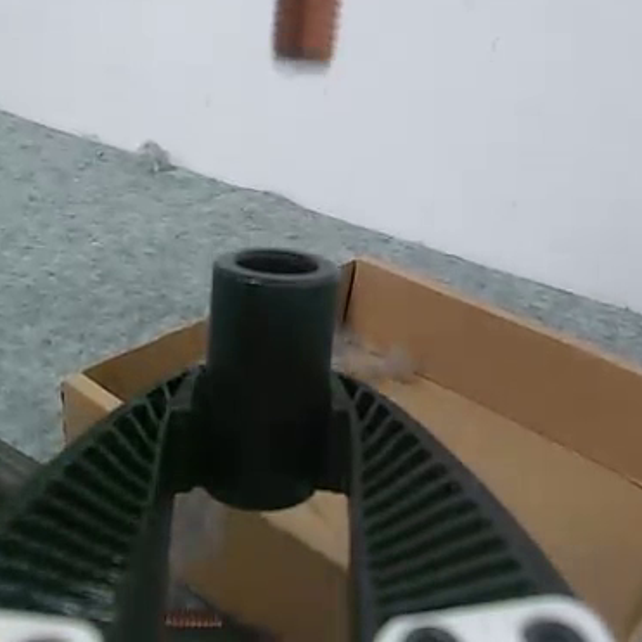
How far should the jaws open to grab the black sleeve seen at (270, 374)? around 19 mm
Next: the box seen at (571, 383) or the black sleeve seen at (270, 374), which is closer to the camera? the black sleeve
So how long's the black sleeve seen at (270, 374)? around 38 mm
